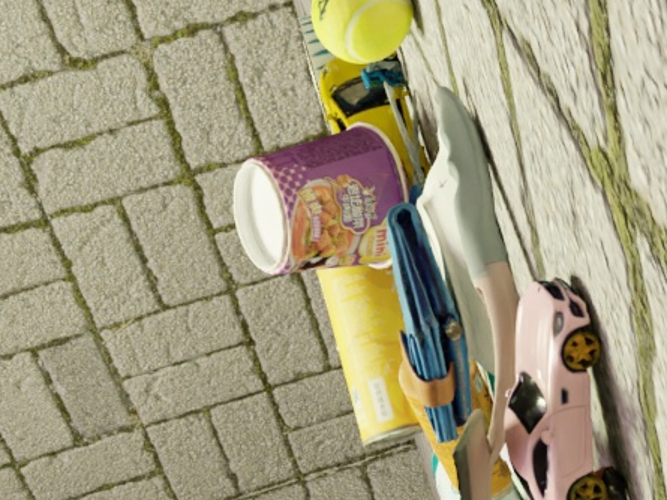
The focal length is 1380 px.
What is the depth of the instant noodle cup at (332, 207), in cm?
100.5
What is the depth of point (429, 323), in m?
0.868
